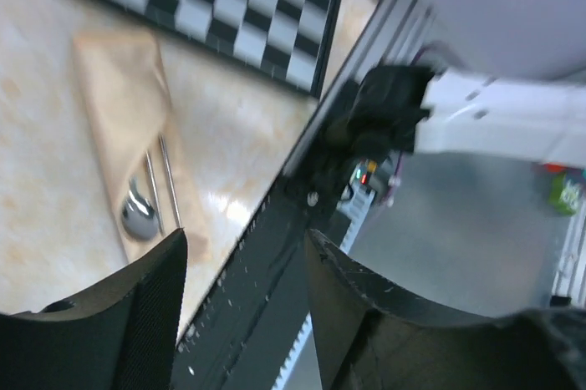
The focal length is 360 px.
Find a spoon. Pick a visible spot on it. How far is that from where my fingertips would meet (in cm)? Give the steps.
Where the fingertips would meet: at (245, 239), depth ≈ 14.9 cm
Spoon: at (140, 219), depth ≈ 35.9 cm
Ahead = object depth − fingertip depth = 35.9 − 14.9 = 21.0 cm
Right of the fingertips ≈ -10.5 cm
Down from the fingertips ≈ 0.8 cm
Total distance = √(ahead² + right² + down²) = √(21.0² + (-10.5)² + 0.8²) = 23.5 cm
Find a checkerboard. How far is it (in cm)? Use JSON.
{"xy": [267, 28], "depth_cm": 44.4}
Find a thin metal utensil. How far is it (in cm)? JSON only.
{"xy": [162, 141], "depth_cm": 39.3}
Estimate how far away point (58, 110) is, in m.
0.361
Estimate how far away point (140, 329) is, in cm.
8.3
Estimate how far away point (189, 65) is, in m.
0.420
